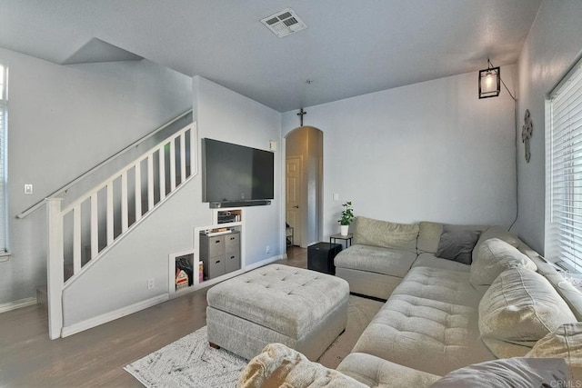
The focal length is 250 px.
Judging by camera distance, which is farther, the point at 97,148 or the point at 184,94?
the point at 184,94

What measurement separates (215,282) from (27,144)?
2635mm

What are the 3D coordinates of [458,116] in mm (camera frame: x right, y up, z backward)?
(2170, 1000, -3266)

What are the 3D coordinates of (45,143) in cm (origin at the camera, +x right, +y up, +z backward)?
(-282, 58, -289)

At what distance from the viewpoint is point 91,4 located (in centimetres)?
199

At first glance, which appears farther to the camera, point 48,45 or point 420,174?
point 420,174

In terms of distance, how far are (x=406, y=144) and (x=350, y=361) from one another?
3.20 m

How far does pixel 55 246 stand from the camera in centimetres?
212

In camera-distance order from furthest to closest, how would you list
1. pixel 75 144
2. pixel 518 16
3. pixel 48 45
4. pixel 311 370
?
pixel 75 144 > pixel 48 45 > pixel 518 16 > pixel 311 370

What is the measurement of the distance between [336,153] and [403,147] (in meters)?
1.04

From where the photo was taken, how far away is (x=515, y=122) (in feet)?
9.75

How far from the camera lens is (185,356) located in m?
1.87

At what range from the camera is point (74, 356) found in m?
1.87

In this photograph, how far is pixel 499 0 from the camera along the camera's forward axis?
1.93m

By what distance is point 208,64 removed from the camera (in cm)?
300

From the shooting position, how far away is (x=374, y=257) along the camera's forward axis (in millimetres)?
2953

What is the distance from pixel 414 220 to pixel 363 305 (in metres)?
1.50

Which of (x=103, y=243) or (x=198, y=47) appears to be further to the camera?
(x=103, y=243)

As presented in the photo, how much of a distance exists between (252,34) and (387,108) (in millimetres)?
2276

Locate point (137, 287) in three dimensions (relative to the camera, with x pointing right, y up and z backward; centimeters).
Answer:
(-162, -99, -267)

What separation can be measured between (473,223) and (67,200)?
16.6 feet

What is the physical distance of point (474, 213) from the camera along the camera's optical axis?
10.4 ft

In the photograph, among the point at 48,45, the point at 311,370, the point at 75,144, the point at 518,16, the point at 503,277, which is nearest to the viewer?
the point at 311,370
